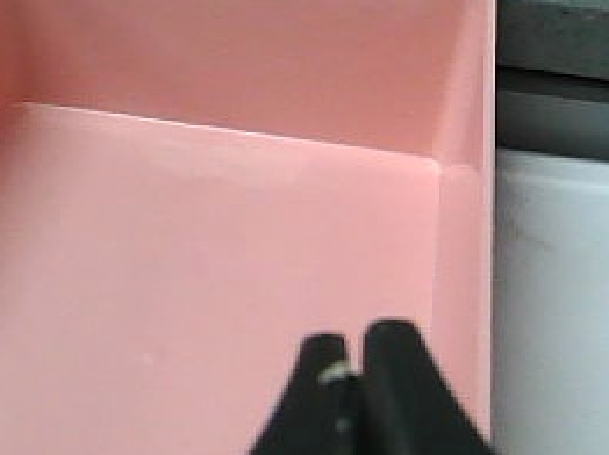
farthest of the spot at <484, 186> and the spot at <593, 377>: the spot at <593, 377>
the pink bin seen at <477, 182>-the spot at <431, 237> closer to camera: the pink bin seen at <477, 182>
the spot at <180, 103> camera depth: 56cm
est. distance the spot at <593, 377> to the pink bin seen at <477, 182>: 11cm
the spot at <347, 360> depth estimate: 11cm
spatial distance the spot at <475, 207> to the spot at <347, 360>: 32cm
